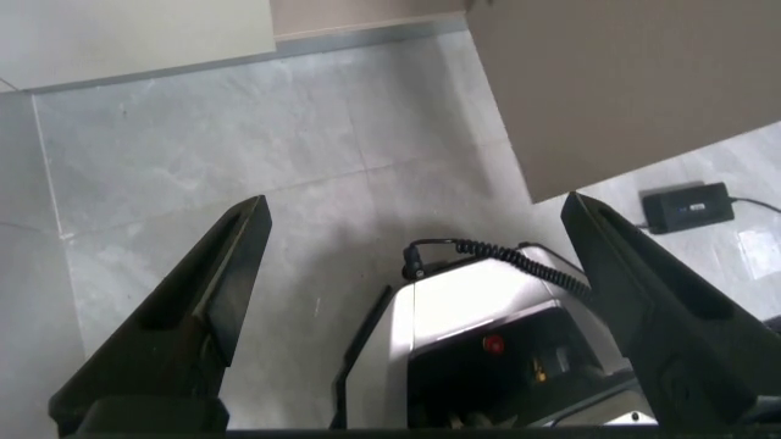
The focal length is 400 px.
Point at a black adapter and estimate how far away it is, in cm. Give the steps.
Location: (690, 204)
Edges: (645, 216), (731, 199)
Apparent size = √((731 − 645)² + (216 − 199)²) = 88 px
Real size ≈ 20.3 cm
Distance from the camera = focal length × real size / apparent size = 400 × 20.3 / 88 = 92.3 cm
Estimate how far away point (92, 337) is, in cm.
65.3
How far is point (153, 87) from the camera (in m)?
0.716
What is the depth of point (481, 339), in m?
0.546
